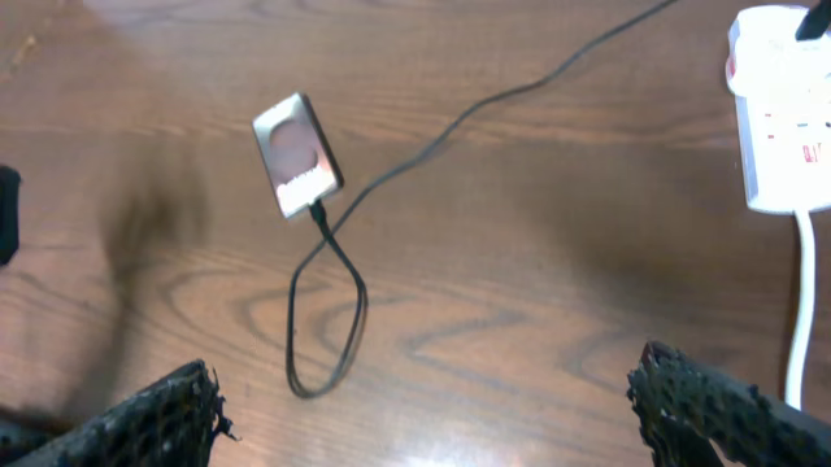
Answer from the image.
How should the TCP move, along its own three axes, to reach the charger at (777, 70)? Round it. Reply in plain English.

Your fingertips get to the charger at (777, 70) if you move the hand 30 cm to the right, 5 cm up and 29 cm forward.

